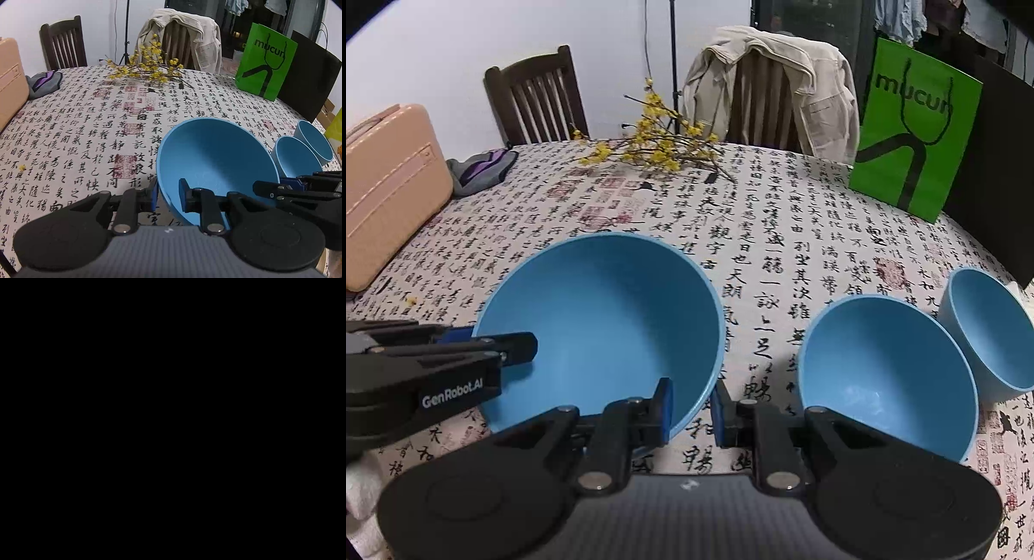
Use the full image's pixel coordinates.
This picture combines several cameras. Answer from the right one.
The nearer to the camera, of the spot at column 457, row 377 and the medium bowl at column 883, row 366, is the spot at column 457, row 377.
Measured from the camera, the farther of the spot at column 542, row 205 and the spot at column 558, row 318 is the spot at column 542, row 205.
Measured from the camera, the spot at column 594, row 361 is 20.4 cm away.
